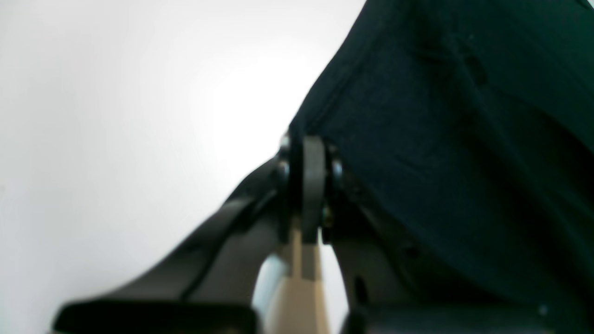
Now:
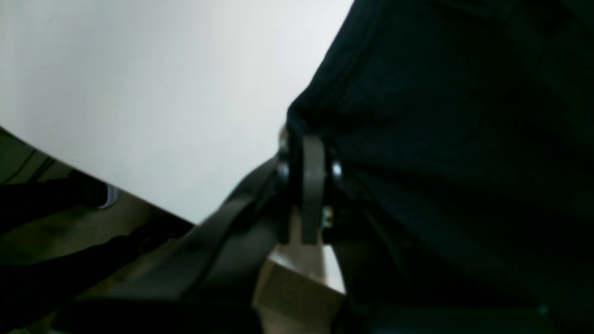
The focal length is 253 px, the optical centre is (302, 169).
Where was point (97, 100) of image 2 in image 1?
out of view
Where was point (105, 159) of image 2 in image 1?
out of view
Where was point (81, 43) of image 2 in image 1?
out of view
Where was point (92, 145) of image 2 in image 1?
out of view
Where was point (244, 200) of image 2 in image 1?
on the gripper
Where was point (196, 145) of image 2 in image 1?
out of view
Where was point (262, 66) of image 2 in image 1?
out of view
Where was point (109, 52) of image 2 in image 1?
out of view
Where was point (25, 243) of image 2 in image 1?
out of view
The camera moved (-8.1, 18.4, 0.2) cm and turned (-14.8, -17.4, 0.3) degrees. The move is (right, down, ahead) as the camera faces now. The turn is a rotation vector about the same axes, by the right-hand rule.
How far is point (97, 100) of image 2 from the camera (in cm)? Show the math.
In image 1: out of view, so can't triangulate
Depth ≈ 13.2 cm
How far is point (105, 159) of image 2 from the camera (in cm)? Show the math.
In image 1: out of view, so can't triangulate
Depth ≈ 13.3 cm
